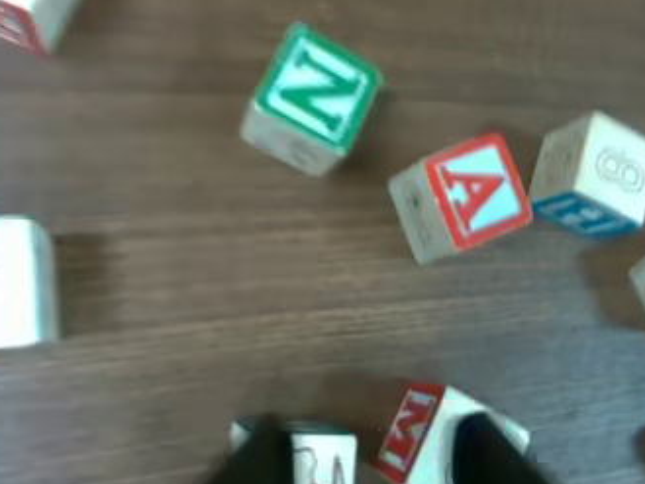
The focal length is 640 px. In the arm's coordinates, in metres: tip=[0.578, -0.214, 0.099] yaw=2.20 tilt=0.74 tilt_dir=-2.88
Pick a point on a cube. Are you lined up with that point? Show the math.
Cube: pixel (463, 194)
Going straight down, the gripper lands at: (270, 404)
Error right in the image ≈ 0.049 m
Error up in the image ≈ 0.062 m
Image right, in the arm's axes = (cos(yaw), sin(yaw)) = (cos(2.20), sin(2.20)) = (-0.589, 0.808)
Image up, in the arm's axes = (-sin(yaw), cos(yaw)) = (-0.808, -0.589)
Move = error right × image right + error up × image up = 0.049 × (-0.589, 0.808) + 0.062 × (-0.808, -0.589) = (-0.079, 0.003) m
Target = tip + move = (0.578, -0.214) + (-0.079, 0.003) = (0.499, -0.211) m
Distance to move = √((-0.079)² + 0.003²) = 0.079 m
Lined up (within 0.02 m)? 0.079 ≥ 0.02, so no
